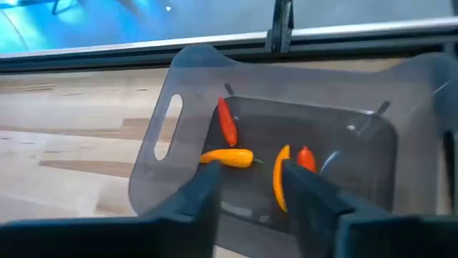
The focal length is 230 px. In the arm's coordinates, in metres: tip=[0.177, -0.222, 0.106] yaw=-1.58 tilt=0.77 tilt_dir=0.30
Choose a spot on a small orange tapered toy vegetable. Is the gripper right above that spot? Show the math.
Small orange tapered toy vegetable: at (226, 120)
Spot straight below the gripper: (282, 194)
Error right in the image ≈ -0.051 m
Error up in the image ≈ 0.074 m
Image right, in the arm's axes = (cos(yaw), sin(yaw)) = (cos(-1.58), sin(-1.58)) = (-0.009, -1.000)
Image up, in the arm's axes = (-sin(yaw), cos(yaw)) = (1.000, -0.009)
Move = error right × image right + error up × image up = -0.051 × (-0.009, -1.000) + 0.074 × (1.000, -0.009) = (0.074, 0.050) m
Goal = tip + move = (0.177, -0.222) + (0.074, 0.050) = (0.251, -0.172) m
Length of the move = √(0.074² + 0.050²) = 0.089 m
Lined up (within 0.02 m)? 0.089 ≥ 0.02, so no
